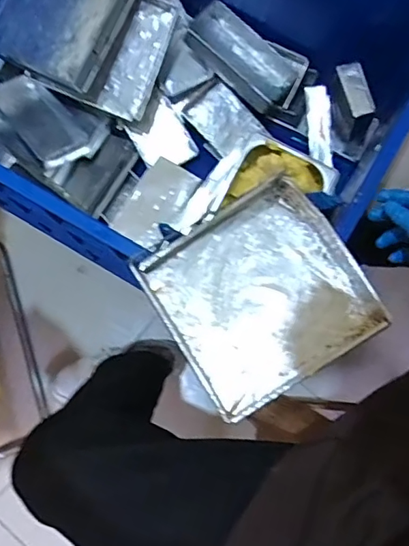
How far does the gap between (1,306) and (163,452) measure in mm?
636

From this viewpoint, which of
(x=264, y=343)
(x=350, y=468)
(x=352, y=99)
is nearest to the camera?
(x=350, y=468)

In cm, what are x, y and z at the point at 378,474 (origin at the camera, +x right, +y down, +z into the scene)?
(16.6, 19.3, 49.4)

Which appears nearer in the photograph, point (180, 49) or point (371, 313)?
point (371, 313)

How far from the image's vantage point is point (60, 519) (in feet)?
1.829

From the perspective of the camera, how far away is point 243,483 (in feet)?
1.795

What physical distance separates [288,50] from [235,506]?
865mm

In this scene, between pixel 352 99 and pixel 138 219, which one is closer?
pixel 352 99

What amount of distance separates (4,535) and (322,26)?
44.99 inches

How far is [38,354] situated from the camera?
108.9 cm

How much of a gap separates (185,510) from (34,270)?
72.0 cm

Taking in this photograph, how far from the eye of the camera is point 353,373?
101.5 cm

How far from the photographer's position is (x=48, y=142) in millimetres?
1068

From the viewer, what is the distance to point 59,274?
43.93 inches

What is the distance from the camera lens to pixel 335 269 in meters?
0.657

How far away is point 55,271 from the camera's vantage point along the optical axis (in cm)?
111.6

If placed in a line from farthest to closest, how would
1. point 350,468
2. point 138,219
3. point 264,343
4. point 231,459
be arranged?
1. point 138,219
2. point 264,343
3. point 231,459
4. point 350,468

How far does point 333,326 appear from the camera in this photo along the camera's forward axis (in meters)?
0.640

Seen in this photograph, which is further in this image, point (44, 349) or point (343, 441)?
point (44, 349)

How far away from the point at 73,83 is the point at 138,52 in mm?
157

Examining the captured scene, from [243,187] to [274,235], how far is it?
308 millimetres

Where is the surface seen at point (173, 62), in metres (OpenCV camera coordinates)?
(-0.062, -0.427, 1.086)

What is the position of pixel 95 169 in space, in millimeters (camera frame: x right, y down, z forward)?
(-221, -210, 1085)
